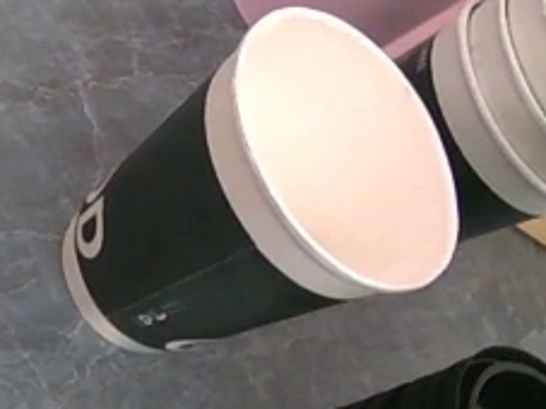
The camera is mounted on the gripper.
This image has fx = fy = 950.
### How long is the cup near 292,193 in actual size in mm?
about 121 millimeters

### Where along the depth axis is the cup near 292,193, counting from the camera in mm?
about 243 millimeters

### need width of the cup near 292,193
Measure in mm.
about 71 millimeters

